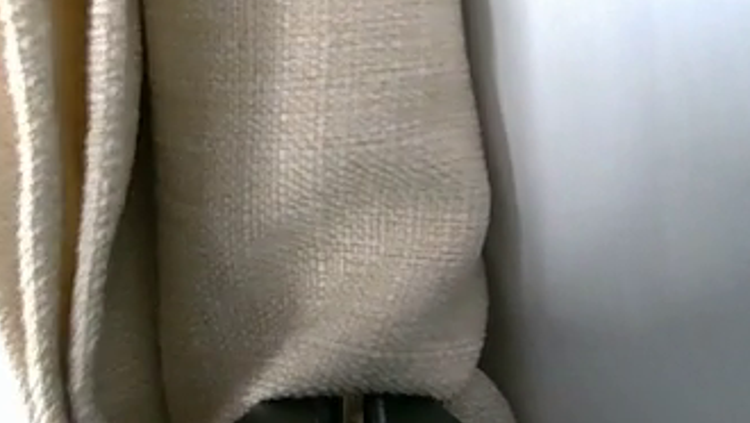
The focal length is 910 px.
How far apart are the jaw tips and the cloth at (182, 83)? 58 millimeters.
